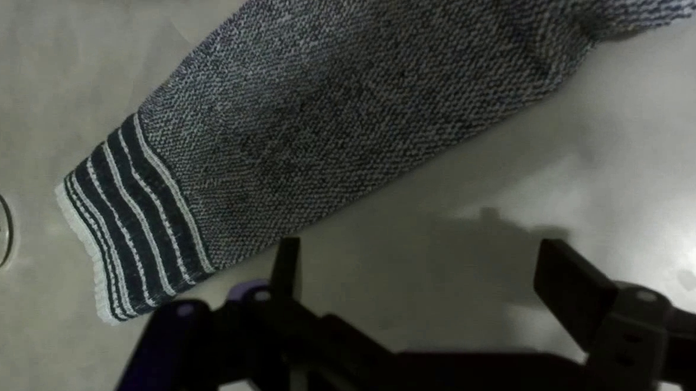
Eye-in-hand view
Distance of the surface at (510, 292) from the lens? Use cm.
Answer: 23.4 cm
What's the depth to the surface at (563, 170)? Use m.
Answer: 0.224 m
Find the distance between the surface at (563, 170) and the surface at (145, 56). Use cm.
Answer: 29.8 cm
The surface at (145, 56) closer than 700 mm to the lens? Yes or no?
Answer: yes
